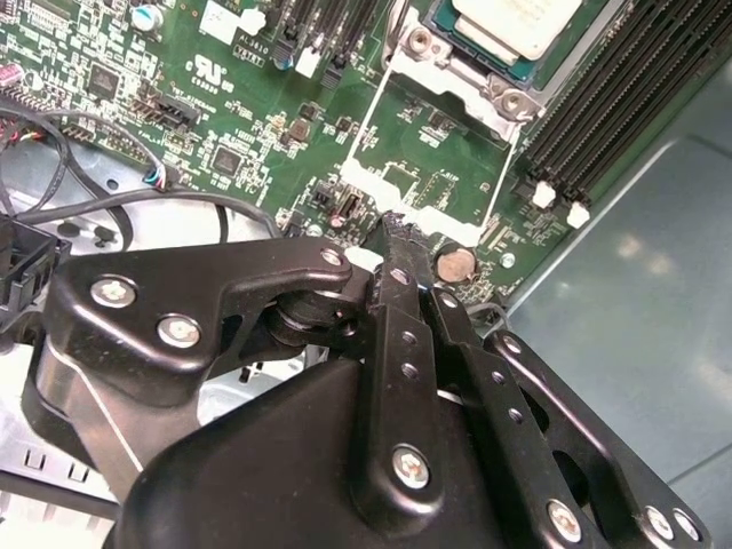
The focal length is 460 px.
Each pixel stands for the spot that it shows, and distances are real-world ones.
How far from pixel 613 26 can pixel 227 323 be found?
18.5cm

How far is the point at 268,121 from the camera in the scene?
19.9 cm

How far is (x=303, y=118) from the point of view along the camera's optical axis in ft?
0.65

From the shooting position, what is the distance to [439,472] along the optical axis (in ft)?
0.21

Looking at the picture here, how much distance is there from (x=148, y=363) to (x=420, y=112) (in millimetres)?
166

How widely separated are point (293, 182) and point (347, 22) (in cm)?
7.3

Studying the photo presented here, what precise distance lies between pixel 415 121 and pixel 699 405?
0.595 feet

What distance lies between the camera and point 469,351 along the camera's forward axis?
0.326 ft

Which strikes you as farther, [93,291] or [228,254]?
[228,254]

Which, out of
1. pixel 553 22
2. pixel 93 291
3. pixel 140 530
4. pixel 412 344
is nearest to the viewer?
pixel 140 530

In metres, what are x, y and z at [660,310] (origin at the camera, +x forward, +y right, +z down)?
(0.180, 0.119, 0.015)

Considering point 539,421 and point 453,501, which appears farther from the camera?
point 539,421

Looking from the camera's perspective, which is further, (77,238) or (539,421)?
(77,238)

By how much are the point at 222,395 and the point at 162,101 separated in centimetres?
12.3

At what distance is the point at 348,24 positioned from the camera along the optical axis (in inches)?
6.93

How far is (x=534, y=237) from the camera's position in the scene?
9.05 inches

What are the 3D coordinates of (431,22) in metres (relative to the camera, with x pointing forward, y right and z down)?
(0.173, 0.026, -0.096)

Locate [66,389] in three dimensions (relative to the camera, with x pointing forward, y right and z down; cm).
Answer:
(6.8, -4.5, 1.8)

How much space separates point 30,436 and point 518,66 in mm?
256

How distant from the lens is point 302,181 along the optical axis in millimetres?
214

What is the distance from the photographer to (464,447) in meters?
0.08

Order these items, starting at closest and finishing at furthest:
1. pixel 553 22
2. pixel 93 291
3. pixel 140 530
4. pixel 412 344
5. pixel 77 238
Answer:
pixel 140 530 < pixel 93 291 < pixel 412 344 < pixel 553 22 < pixel 77 238

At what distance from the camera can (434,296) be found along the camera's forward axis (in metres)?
0.12
